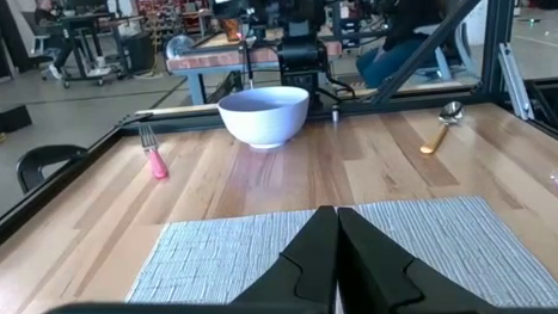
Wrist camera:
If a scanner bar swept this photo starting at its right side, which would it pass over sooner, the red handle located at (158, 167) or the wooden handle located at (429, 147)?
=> The wooden handle
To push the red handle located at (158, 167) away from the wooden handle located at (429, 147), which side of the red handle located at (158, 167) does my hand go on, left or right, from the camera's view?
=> Right
